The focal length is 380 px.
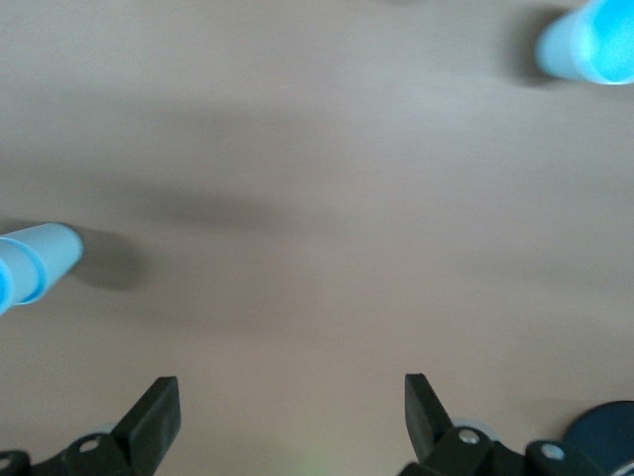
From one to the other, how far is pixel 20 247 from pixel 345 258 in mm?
345

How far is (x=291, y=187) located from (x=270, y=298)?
14.6 centimetres

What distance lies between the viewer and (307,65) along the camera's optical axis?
393 mm

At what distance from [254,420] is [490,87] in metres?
0.529

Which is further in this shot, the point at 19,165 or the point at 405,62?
the point at 19,165

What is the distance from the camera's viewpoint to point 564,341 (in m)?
0.500

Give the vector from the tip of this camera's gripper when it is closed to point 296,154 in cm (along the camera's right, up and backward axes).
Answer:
(-1.4, 15.4, -26.0)

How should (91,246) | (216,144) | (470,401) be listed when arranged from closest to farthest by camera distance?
(216,144)
(91,246)
(470,401)

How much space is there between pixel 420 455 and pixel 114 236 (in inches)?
17.61

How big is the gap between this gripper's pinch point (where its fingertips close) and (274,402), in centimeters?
42.1

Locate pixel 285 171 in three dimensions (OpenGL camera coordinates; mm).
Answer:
(-38, 77, -431)

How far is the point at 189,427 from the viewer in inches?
22.23

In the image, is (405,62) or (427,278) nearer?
(405,62)

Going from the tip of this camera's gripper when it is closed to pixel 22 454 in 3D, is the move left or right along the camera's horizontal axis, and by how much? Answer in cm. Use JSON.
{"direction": "left", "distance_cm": 6.7}

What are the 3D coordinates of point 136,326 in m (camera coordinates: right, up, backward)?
(-0.244, -0.116, -0.507)

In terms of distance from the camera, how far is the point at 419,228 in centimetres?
45.1

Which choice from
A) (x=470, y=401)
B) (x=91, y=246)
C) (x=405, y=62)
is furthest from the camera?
(x=470, y=401)

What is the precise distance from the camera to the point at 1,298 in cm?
35.3

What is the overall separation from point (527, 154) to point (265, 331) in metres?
0.379

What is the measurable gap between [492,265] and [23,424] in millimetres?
708

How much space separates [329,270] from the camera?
0.472 m

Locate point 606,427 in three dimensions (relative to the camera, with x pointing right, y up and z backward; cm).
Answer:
(38.2, -25.0, -50.5)

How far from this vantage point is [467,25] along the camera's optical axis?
0.377 meters

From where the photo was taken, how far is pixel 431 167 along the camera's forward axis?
426 millimetres

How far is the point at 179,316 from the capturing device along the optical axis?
50.0 centimetres

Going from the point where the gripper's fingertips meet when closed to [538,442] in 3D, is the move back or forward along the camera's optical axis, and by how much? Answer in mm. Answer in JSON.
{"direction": "back", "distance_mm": 65}

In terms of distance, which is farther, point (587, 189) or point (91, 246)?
point (91, 246)
